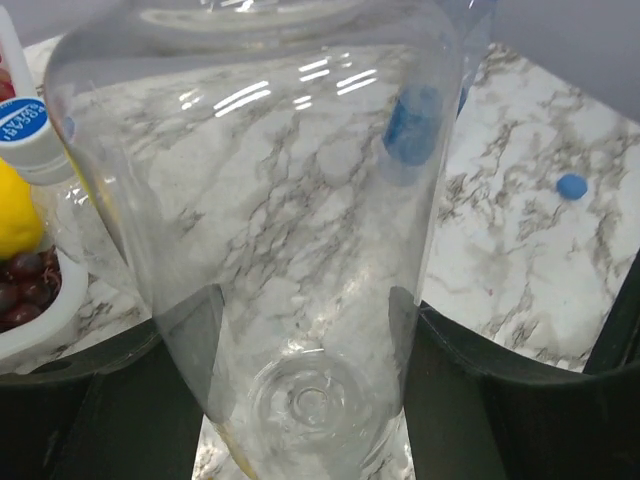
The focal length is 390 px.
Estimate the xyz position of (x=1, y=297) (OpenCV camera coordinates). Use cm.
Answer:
(-21.0, 3.4, 25.3)

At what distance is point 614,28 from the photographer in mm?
571

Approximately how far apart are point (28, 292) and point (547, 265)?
47.3 centimetres

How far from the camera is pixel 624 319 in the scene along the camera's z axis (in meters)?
0.40

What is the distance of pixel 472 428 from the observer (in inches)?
2.64

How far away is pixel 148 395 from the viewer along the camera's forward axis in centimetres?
8.5

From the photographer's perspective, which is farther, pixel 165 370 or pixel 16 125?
pixel 16 125

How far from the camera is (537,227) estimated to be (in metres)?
0.45

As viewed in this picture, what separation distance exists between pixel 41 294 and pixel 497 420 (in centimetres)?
31.3

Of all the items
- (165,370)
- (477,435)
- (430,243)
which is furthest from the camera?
(430,243)

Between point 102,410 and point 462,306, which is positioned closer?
point 102,410

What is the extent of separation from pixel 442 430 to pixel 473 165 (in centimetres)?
45.0

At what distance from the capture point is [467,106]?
1.761 feet

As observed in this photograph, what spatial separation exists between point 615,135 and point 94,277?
67.8 centimetres

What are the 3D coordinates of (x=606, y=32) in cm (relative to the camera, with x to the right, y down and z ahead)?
(42.3, -31.7, 57.8)

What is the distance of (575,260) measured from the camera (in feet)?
1.41

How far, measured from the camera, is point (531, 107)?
0.56 metres
